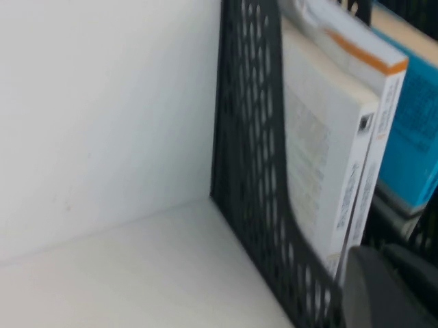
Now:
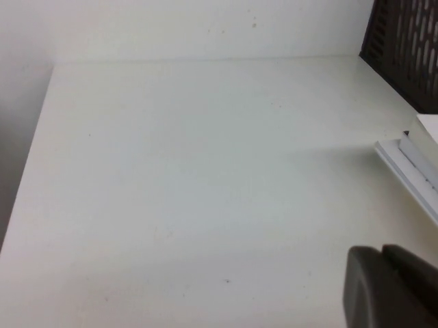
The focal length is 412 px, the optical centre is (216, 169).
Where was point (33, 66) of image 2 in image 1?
out of view
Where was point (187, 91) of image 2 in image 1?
out of view
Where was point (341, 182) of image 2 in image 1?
out of view
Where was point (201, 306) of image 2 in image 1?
out of view
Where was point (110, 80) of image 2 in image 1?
out of view
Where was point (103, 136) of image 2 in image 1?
out of view
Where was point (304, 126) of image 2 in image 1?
out of view
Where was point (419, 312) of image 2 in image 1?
on the gripper
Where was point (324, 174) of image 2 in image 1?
out of view
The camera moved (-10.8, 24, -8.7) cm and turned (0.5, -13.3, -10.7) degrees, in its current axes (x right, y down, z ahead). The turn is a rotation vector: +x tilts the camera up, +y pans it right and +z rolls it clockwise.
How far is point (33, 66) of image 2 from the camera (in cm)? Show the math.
Same point in image 1: out of view, so can't triangulate
Depth ≈ 56.3 cm
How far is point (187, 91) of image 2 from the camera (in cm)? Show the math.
Same point in image 1: out of view, so can't triangulate
Depth ≈ 51.7 cm
